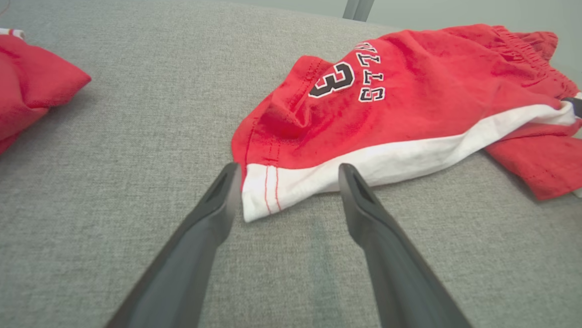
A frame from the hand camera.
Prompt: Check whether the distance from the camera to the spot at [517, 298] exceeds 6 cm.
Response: yes

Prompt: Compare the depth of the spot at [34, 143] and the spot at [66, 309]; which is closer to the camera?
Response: the spot at [66, 309]

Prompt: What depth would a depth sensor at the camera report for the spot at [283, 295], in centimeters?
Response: 10.8 cm

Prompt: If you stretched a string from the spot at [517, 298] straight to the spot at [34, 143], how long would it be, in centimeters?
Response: 27.5 cm

